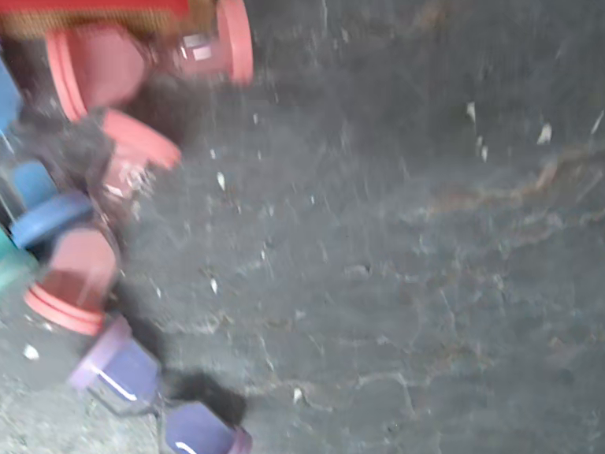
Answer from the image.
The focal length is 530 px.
Estimate depth: point (135, 222). Give it in cm. Roughly is fine. Tell me briefly. -> 30 cm or so.
Please compare point (1, 175) and point (487, 110) and say which is nearer to the camera. Tell me briefly. -> Closer: point (1, 175)
Answer this for the image: point (149, 343) closer to the camera than point (76, 309)? (yes/no) -> no
What is the range offset of point (465, 304) behind point (191, 426) in cm? Roughly is fine. Answer in a sentence. -> It's 6 cm deeper.
